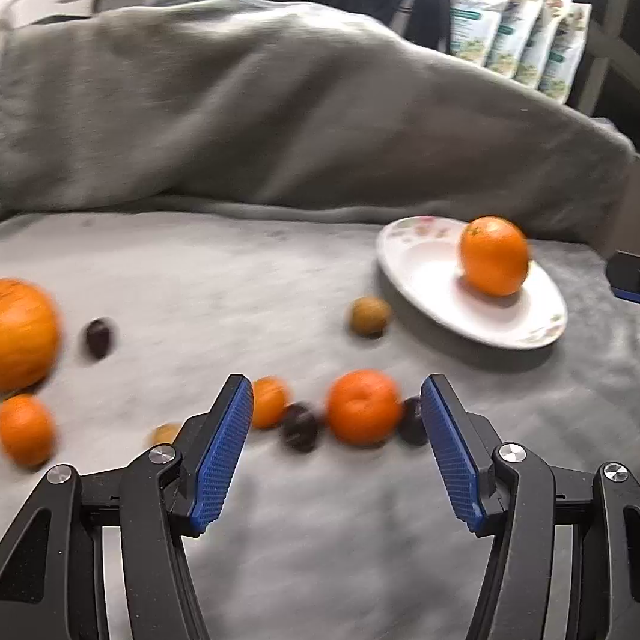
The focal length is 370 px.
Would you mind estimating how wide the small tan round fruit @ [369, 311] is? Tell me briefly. My estimate is 2.8 centimeters.
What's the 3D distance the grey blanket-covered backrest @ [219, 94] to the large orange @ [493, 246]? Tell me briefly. It's about 26.4 centimeters.
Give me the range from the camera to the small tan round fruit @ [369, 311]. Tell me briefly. Looks like 25.2 centimeters.
